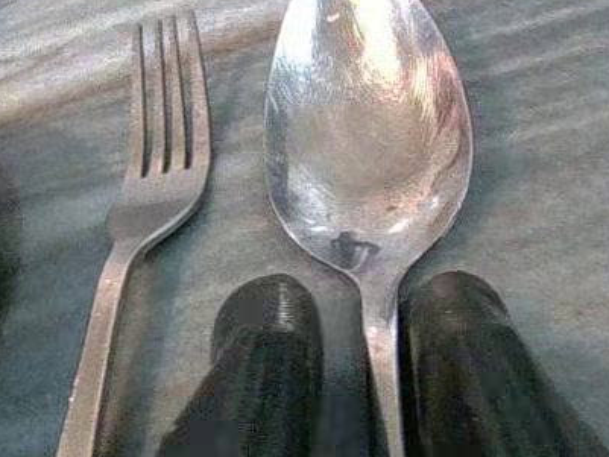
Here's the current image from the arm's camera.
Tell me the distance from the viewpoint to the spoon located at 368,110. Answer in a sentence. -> The camera sees the spoon located at 368,110 at a depth of 12 centimeters.
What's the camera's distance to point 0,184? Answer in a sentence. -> The camera is separated from point 0,184 by 15 centimeters.
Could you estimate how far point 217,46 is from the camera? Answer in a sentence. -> The distance between the camera and point 217,46 comes out to 15 centimeters.
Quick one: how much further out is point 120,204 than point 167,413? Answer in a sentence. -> The distance from the camera to point 120,204 exceeds that to point 167,413 by 3 centimeters.
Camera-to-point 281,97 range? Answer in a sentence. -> As far as I can tell, point 281,97 is 12 centimeters from the camera.
